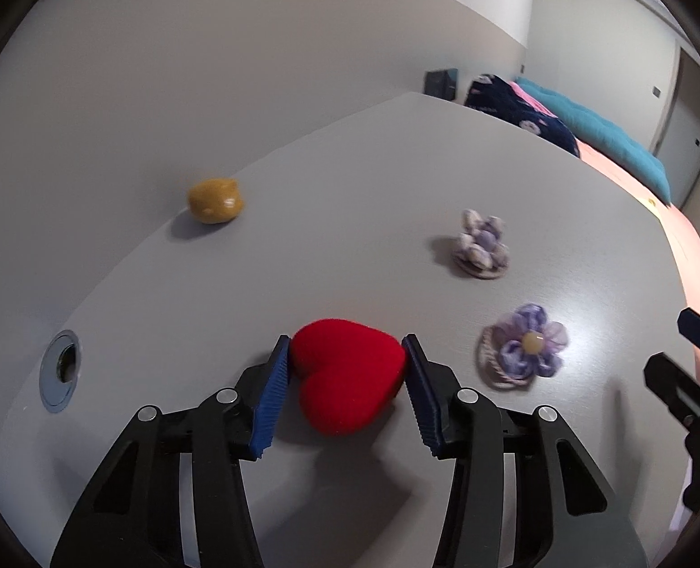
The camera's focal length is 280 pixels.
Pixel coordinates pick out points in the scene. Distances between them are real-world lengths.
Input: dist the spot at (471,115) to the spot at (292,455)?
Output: About 45.8 centimeters, straight-line.
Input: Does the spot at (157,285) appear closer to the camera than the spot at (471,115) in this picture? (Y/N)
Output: Y
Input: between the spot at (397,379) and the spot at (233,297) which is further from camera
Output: The spot at (233,297), by depth.
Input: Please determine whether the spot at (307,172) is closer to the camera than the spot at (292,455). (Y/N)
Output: N
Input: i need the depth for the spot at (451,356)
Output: The spot at (451,356) sits about 12.4 centimeters away.
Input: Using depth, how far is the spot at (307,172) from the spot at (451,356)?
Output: approx 18.0 centimeters
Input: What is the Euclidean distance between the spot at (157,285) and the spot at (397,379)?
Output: Estimated: 15.6 centimeters.
